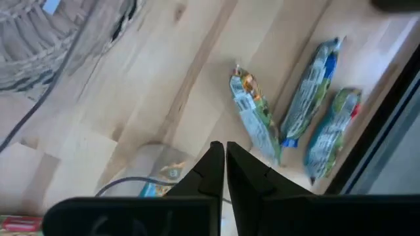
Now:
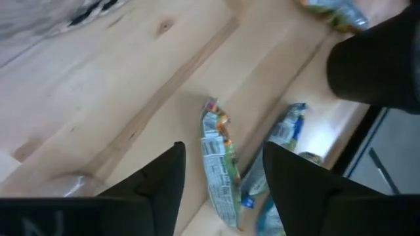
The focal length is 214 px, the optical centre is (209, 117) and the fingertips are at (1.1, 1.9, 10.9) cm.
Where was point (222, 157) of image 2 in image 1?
[254, 110]
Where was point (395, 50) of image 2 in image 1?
out of view
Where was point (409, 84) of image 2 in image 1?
out of view
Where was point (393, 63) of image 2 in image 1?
out of view
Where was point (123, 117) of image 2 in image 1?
[169, 95]
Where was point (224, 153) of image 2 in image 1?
[255, 107]
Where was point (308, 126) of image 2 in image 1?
[348, 59]
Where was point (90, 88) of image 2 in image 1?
[140, 80]
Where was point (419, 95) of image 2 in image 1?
out of view
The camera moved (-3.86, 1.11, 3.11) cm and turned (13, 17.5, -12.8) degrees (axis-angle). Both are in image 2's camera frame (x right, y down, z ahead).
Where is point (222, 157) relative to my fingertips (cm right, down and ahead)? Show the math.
In image 1: (254, 110)
Lens distortion: small
Without the rotation = (254, 110) rotated by (-13, -17.5, 12.8) degrees = (183, 162)
Disparity in x = 183 − 222 = -39 px
Pixels from centre = 183 − 209 = -26 px
Depth = (focal length × move right − pixels from centre × move ahead) ÷ disparity = (214 × (-3.86) − (-26) × 3.11) ÷ (-39) = (-826.04 − (-80.86)) ÷ (-39) = -745.18 ÷ (-39) = 19.1 cm
Right of the camera = (x − centre x) × depth ÷ focal length = (222 − 209) × 19.1 ÷ 214 = 1.2 cm
Down from the camera = (y − centre y) × depth ÷ focal length = (157 − 117) × 19.1 ÷ 214 = 3.6 cm
Offset = (right, down, depth) − fingertips = (1.2, 3.6, 19.1) − (1.1, 1.9, 10.9) = (0.1, 1.7, 8.2) cm
Between the fingers? no
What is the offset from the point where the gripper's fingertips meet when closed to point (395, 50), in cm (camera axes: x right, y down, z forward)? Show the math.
In image 1: out of view, so can't triangulate
Estimated depth ≈ 20.1 cm
Right of the camera ≈ 17.7 cm
Down from the camera ≈ -6.4 cm
Offset = (right, down, depth) − fingertips = (17.7, -6.4, 20.1) − (1.1, 1.9, 10.9) = (16.6, -8.3, 9.2) cm
Between the fingers? no
